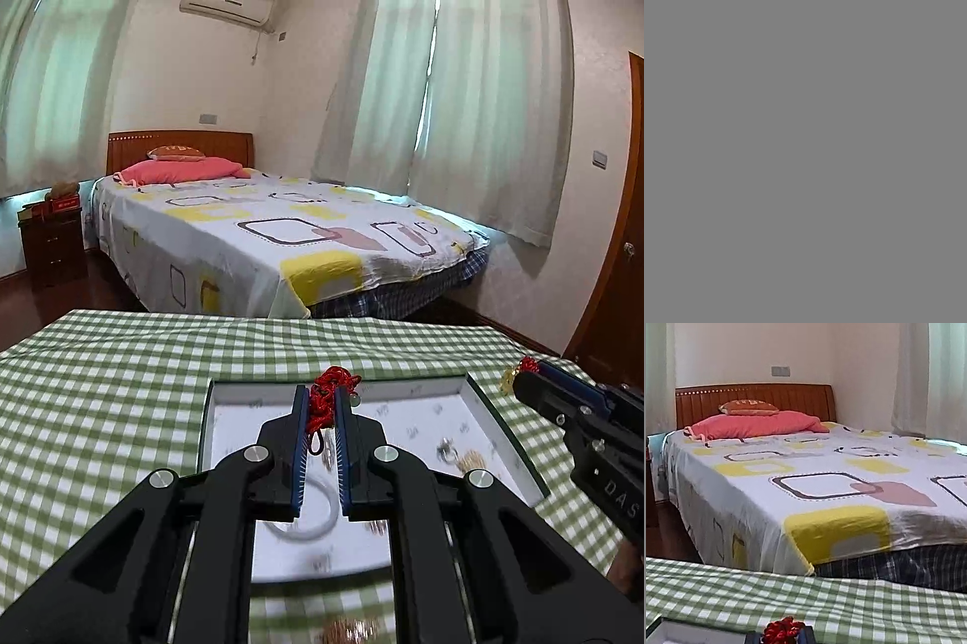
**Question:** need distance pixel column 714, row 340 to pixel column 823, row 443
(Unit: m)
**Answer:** Approximately 1.44 m

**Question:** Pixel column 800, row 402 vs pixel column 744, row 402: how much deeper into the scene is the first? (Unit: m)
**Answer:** Approximately 0.53 m

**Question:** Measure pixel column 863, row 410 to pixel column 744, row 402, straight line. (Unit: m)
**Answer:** Approximately 0.95 m

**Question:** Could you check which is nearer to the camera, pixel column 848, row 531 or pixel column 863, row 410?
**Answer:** Pixel column 848, row 531

